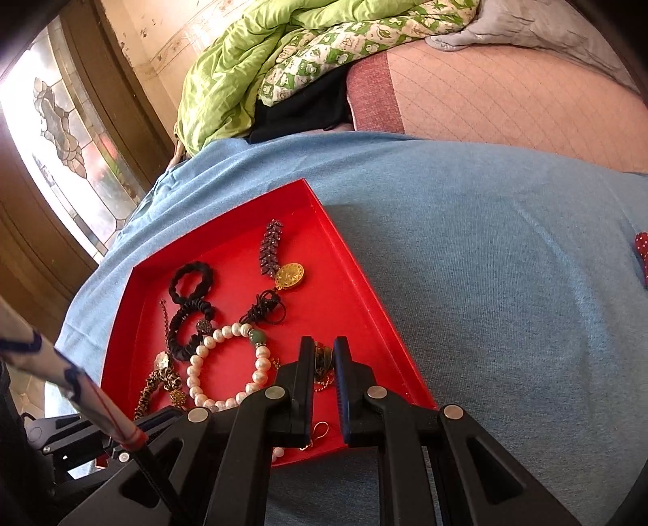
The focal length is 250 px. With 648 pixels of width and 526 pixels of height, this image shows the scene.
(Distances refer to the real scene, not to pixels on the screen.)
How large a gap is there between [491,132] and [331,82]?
12.28 inches

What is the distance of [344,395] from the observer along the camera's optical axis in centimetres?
7.8

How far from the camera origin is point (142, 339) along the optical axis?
8.03 inches

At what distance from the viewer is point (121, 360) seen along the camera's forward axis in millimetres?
174

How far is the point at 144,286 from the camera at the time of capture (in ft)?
0.833

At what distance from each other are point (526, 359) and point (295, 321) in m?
0.154

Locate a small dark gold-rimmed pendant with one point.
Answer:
[324, 360]

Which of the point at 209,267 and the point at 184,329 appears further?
the point at 209,267

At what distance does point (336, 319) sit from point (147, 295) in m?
0.239

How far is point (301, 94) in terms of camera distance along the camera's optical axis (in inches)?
16.05

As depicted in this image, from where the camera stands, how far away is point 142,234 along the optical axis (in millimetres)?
365

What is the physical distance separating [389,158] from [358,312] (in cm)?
24.0

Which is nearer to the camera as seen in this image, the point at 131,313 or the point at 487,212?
the point at 487,212

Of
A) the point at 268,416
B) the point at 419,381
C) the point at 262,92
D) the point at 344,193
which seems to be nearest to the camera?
the point at 268,416

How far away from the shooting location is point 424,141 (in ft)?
1.044

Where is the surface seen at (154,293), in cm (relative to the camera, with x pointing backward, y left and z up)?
(-24.7, 19.6, -1.8)

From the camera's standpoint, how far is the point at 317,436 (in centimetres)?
11.5

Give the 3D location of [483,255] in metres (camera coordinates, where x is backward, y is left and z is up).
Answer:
(-0.156, -0.123, 0.017)
